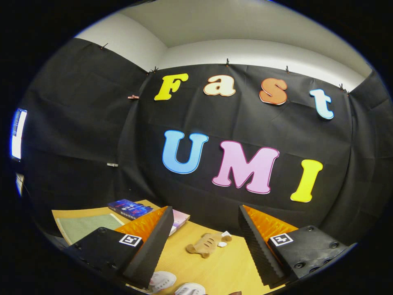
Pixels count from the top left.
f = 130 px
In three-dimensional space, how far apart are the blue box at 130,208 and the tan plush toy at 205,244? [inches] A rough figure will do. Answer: 19 in
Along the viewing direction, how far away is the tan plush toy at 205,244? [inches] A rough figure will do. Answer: 17 in
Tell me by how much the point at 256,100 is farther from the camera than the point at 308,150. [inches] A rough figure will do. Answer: 7 in
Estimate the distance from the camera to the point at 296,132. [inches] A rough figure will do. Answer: 25 in
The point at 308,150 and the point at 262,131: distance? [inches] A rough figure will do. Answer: 13 in
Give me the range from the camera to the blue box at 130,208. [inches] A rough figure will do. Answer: 26 in
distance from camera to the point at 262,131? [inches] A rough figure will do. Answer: 28 in
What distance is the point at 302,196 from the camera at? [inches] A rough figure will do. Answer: 22 in
